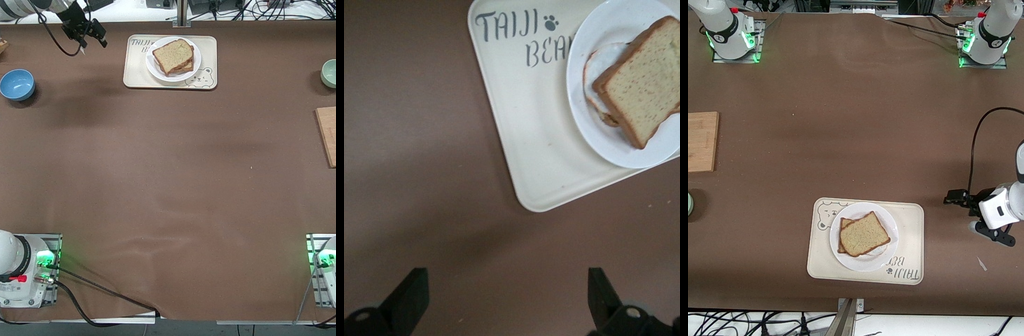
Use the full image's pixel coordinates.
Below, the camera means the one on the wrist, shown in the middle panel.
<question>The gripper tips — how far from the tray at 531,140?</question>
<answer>The tray at 531,140 is 21.1 centimetres away.</answer>
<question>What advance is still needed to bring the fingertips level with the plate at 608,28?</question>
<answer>About 20.0 centimetres, forward only.</answer>
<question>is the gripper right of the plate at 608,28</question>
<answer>No.</answer>
